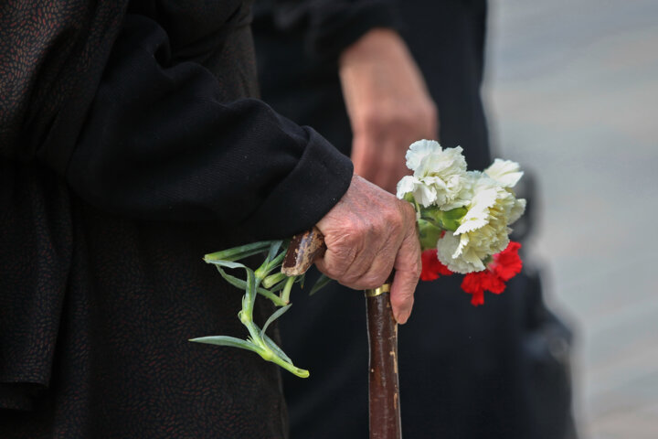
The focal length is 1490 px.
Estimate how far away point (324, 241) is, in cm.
128.5
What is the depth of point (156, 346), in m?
1.292
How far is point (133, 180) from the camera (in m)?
1.258
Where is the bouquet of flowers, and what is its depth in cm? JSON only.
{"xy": [442, 233], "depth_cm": 133.7}
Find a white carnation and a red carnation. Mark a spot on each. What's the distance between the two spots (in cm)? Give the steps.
White carnation: pixel (481, 226), depth ≈ 126.1 cm
Red carnation: pixel (493, 274), depth ≈ 133.9 cm
Difference across the image ≈ 4.8 cm
Depth difference = 133.9 - 126.1 = 7.8 cm
Distance = sqrt(difference across the image^2 + depth difference^2) = sqrt(4.8^2 + 7.8^2) = 9.2 cm
